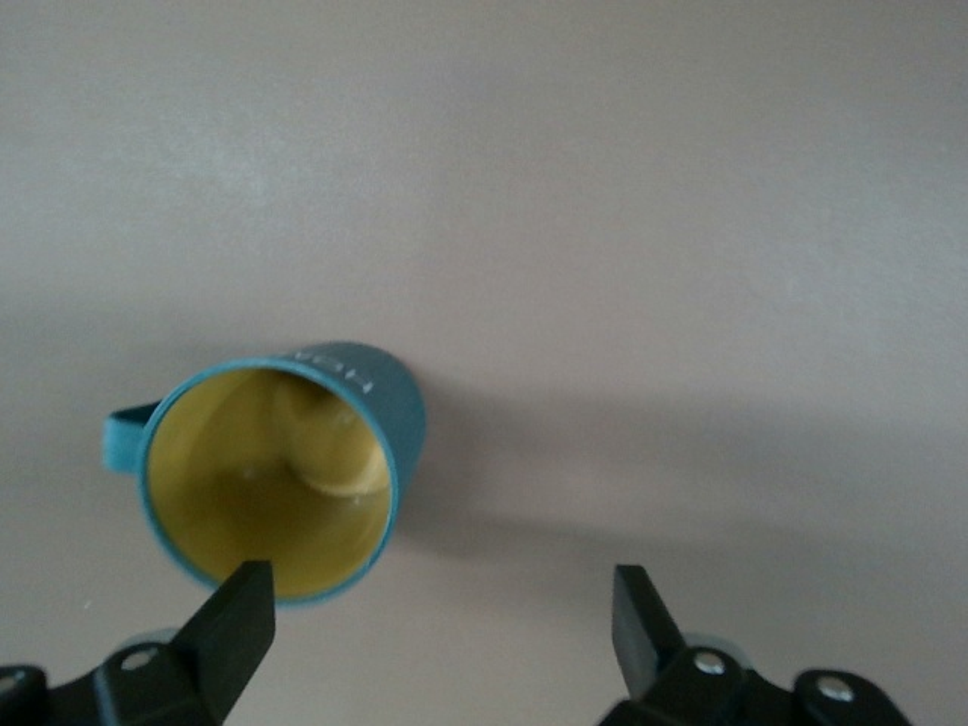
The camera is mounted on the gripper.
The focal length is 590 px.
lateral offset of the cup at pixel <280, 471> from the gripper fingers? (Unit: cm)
Left: 8.7 centimetres
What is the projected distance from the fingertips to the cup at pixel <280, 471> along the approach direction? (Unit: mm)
115 millimetres
